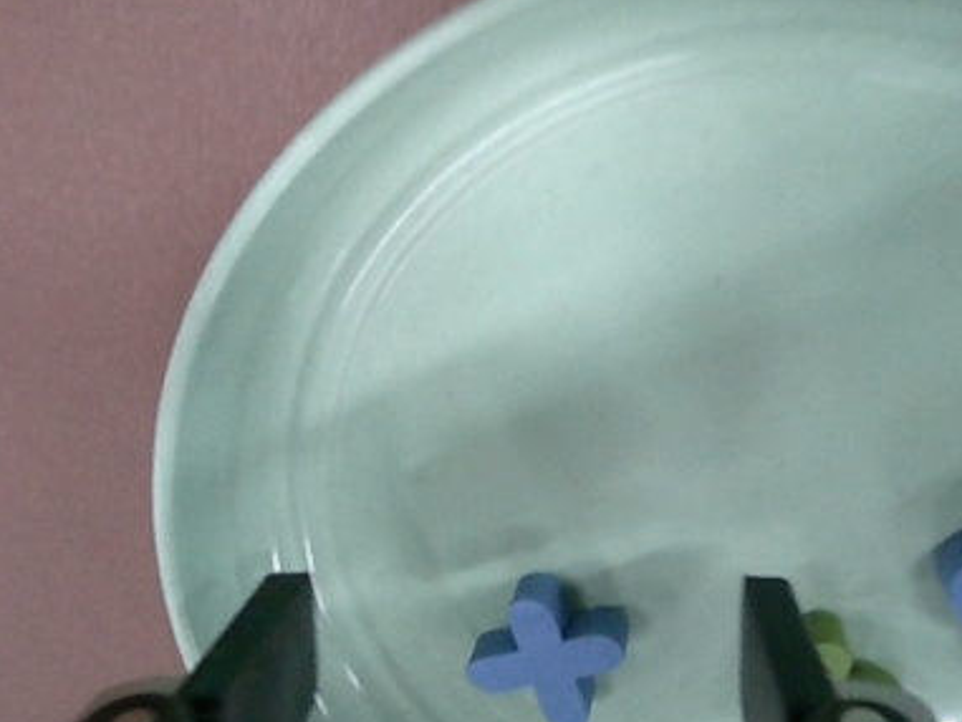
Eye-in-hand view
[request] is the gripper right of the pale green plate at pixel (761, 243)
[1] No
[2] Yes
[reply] 1
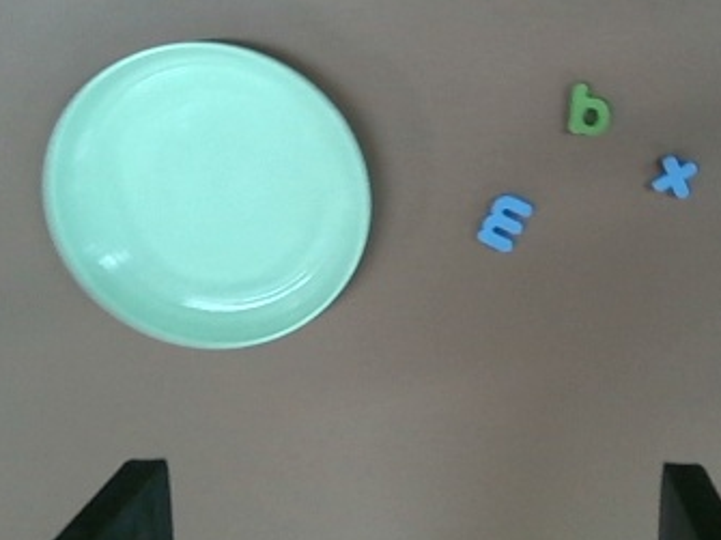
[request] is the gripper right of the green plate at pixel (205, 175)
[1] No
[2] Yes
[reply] 2
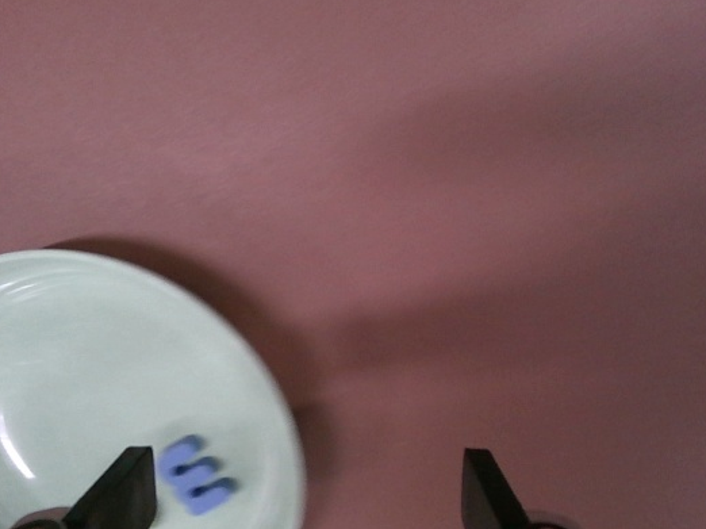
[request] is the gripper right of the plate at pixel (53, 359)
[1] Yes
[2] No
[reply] 1
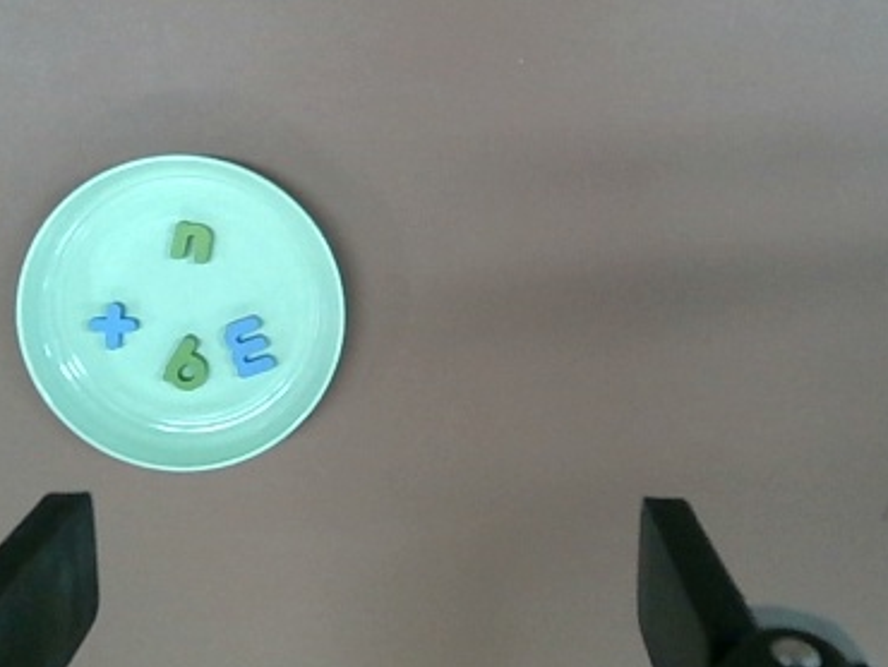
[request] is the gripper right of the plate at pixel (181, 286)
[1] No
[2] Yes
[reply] 2
